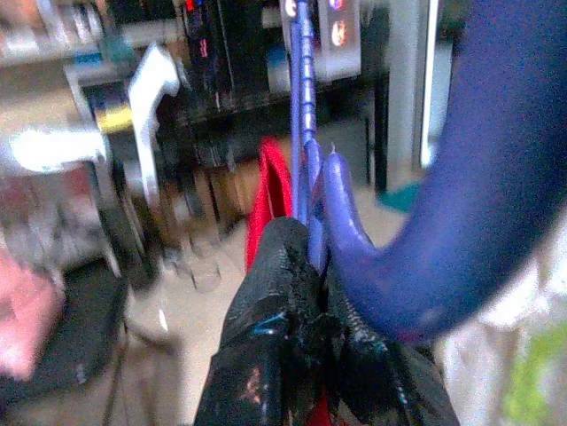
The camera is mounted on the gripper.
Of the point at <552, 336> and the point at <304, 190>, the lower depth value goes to the point at <304, 190>.
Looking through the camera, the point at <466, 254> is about 4.4 centimeters away.
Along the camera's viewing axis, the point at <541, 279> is 43.8 centimeters out.
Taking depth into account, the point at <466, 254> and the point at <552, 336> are 58.9 centimeters apart.
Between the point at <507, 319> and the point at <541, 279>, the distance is 8.2 centimeters.
